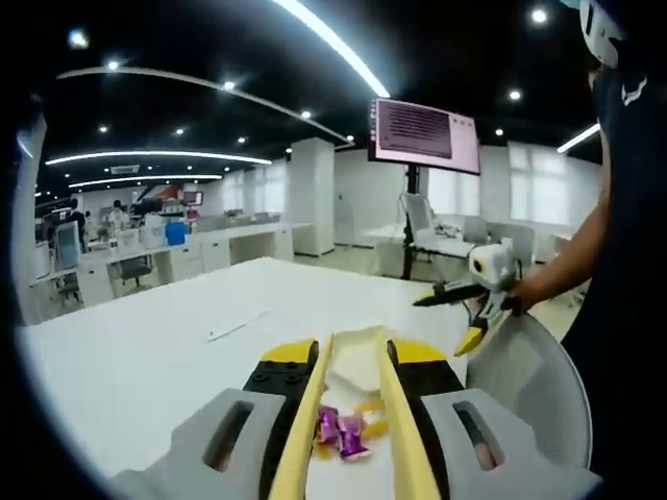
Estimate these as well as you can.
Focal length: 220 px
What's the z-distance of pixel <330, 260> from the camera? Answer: 4252 mm
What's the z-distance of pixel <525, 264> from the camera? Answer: 2110 mm
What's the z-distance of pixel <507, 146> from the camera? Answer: 3472 mm
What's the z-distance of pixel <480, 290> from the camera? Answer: 339 mm
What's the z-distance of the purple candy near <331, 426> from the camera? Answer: 242 mm
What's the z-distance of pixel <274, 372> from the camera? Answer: 75 mm
